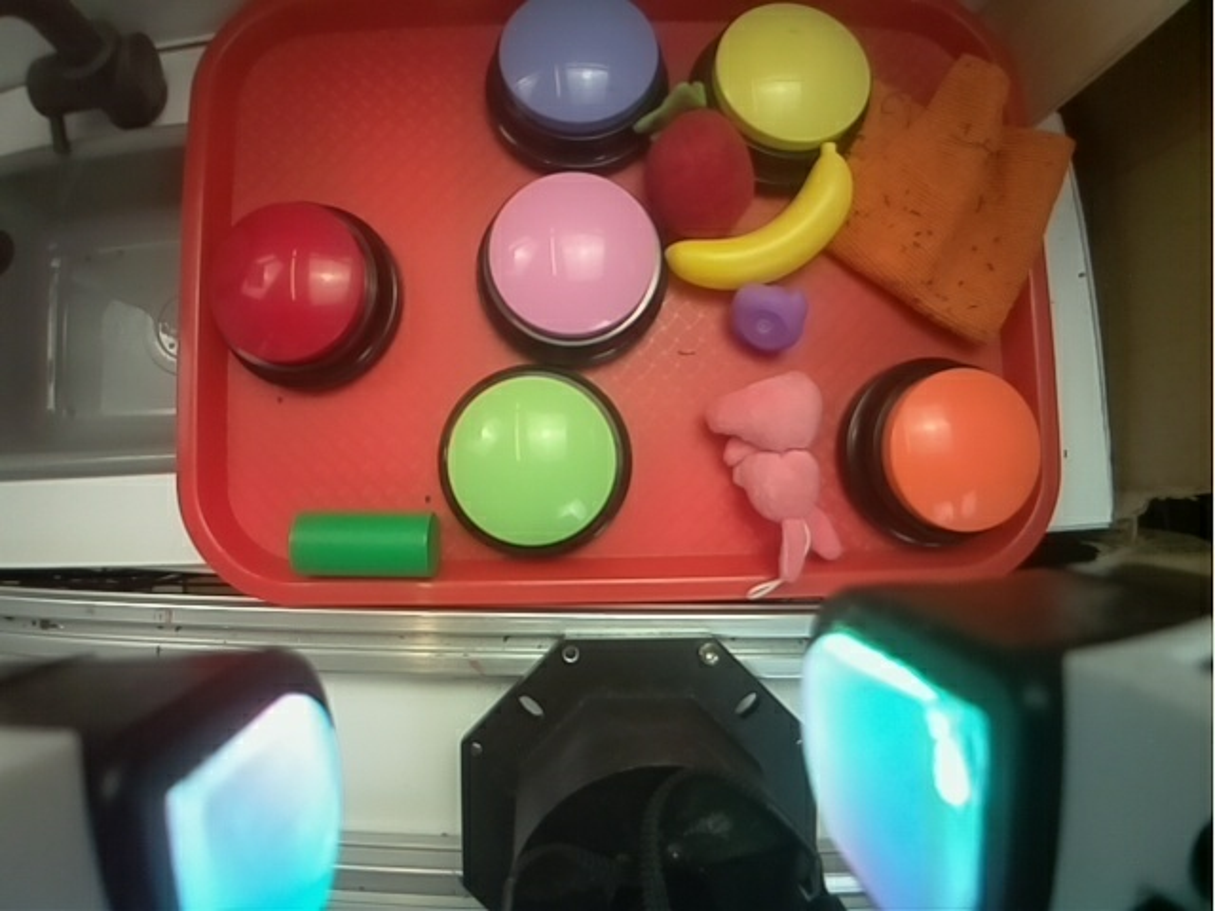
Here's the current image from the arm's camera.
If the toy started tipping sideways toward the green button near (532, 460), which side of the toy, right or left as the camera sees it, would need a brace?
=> left
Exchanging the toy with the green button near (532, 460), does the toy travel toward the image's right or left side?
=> left
